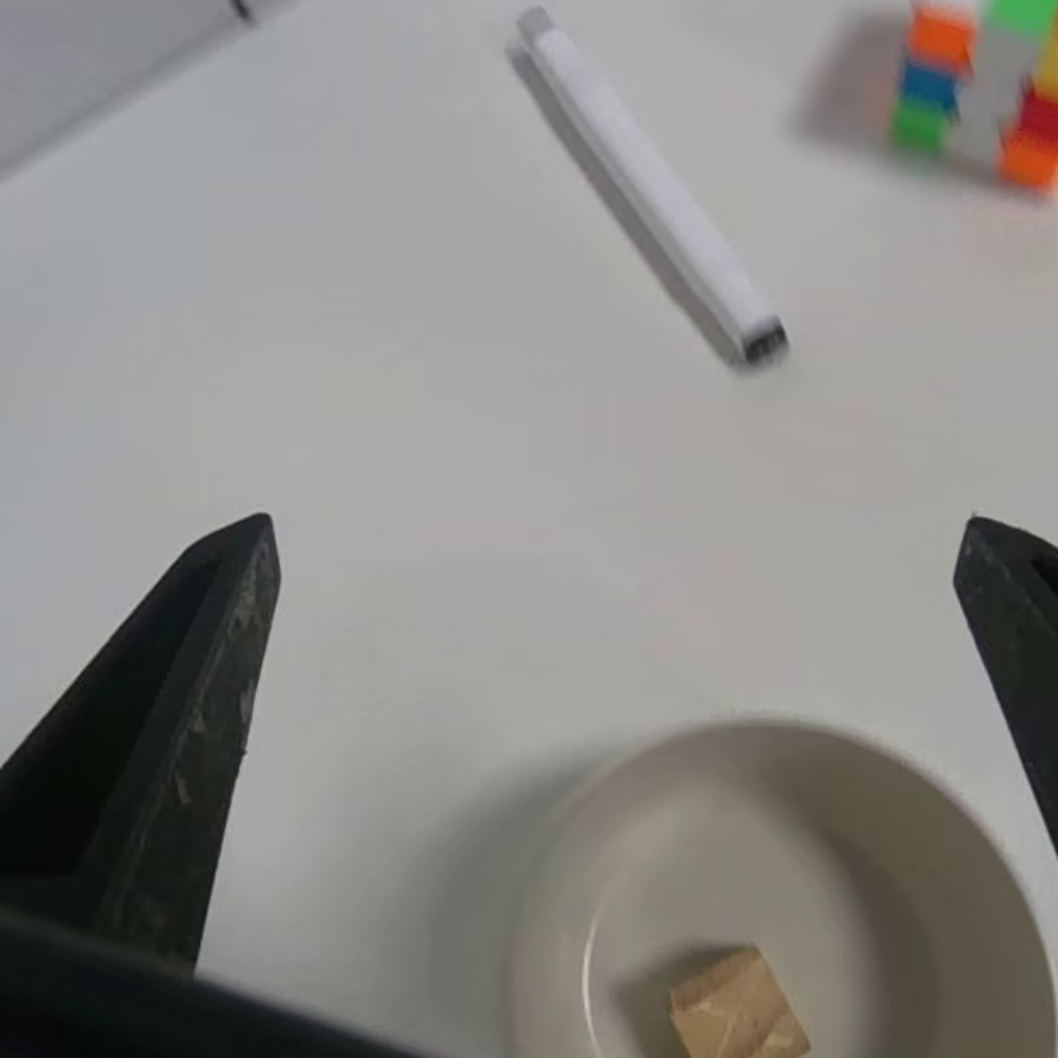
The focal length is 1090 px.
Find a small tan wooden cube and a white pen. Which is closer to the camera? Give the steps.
Small tan wooden cube: pixel (737, 1023), depth ≈ 24.1 cm
White pen: pixel (632, 160), depth ≈ 35.2 cm
Depths: 24.1 < 35.2
Answer: small tan wooden cube
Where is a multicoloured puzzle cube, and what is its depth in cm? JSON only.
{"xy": [1021, 26], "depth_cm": 28.9}
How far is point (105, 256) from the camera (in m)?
0.39
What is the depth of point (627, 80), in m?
0.38
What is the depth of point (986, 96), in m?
0.32
